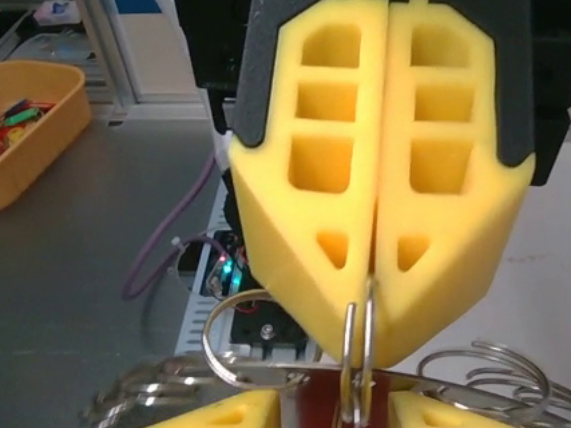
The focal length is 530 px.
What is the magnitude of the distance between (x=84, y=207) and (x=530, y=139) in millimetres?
608

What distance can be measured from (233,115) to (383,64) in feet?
0.088

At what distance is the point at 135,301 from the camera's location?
1.722 ft

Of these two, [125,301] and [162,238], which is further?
[162,238]

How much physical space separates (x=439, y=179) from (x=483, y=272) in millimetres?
17

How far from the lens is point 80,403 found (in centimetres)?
45.3

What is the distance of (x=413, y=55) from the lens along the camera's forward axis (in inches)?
3.79

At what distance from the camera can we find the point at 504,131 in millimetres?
82

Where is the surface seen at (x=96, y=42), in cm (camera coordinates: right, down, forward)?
(-24.7, -22.6, 71.6)

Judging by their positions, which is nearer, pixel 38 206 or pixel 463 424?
pixel 463 424

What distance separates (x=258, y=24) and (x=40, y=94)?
0.757 meters

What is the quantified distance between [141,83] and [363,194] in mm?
747

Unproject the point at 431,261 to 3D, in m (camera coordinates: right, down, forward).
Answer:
(0.021, 0.007, 0.076)

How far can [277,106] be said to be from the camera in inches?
3.50

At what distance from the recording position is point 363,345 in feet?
0.245

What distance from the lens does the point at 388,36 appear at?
0.093 m

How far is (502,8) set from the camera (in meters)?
0.093

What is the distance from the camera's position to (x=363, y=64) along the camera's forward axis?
9.0cm

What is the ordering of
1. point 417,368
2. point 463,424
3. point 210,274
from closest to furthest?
point 463,424 < point 417,368 < point 210,274

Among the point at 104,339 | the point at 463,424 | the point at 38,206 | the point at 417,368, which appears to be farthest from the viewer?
the point at 38,206

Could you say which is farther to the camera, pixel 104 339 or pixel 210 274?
pixel 210 274

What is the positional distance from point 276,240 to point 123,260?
1.675 ft

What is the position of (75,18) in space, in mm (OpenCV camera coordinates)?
(-363, -341, 948)
